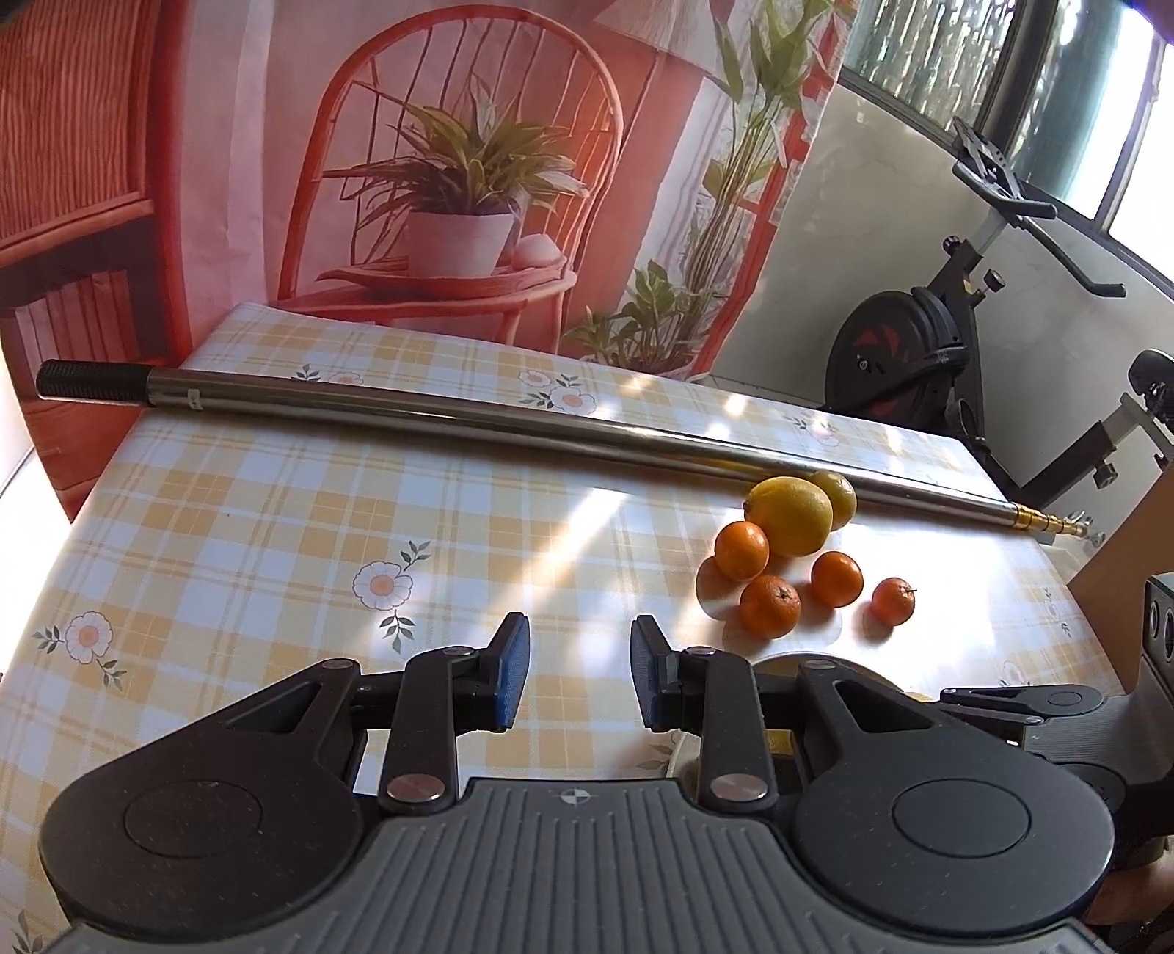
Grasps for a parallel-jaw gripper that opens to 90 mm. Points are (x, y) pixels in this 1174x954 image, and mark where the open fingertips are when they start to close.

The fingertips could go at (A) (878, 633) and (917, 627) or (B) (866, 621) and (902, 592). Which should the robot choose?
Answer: B

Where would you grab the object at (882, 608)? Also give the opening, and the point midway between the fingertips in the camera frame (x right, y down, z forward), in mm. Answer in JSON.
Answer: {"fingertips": [[866, 580], [909, 635]], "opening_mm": 54, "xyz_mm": [227, 81, 348]}

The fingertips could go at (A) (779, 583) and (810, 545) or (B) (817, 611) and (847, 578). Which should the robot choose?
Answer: B

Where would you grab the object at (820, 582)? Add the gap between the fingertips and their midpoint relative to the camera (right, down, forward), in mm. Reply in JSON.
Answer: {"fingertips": [[798, 555], [860, 623]], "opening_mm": 67, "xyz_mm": [173, 63, 346]}

